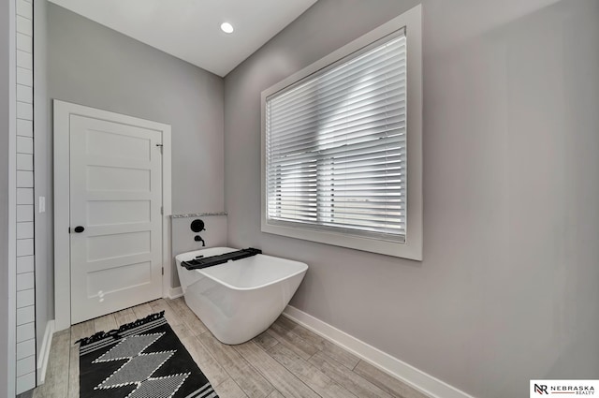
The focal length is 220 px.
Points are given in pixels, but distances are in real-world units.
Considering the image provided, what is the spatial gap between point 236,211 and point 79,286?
166 cm

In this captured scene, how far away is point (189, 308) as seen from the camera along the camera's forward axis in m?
2.39

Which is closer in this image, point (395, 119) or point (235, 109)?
point (395, 119)

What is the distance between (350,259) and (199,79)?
297 cm

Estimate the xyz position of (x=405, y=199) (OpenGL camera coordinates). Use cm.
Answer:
(70, 0, -144)

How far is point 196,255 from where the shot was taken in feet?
8.61

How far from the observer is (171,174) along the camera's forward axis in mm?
2668

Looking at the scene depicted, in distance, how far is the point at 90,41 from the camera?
7.10 feet

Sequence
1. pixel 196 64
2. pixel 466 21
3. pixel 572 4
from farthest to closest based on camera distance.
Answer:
pixel 196 64, pixel 466 21, pixel 572 4

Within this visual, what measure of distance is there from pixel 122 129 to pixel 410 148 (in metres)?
2.81

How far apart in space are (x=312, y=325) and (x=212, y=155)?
2.44m

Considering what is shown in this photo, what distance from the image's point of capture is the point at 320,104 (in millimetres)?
1959

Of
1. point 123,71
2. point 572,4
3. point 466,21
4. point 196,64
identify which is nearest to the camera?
point 572,4

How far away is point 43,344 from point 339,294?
2.22m

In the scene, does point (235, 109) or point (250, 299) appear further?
point (235, 109)

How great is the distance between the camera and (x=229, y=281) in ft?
7.54

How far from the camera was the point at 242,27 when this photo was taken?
7.38 ft

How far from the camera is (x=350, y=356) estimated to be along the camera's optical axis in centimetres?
167

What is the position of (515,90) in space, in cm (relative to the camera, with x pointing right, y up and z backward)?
(108, 55, -109)

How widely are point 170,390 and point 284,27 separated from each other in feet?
10.3

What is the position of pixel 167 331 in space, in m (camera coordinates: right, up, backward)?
(-1.19, -1.20, -1.96)

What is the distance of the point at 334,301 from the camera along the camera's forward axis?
1.84m
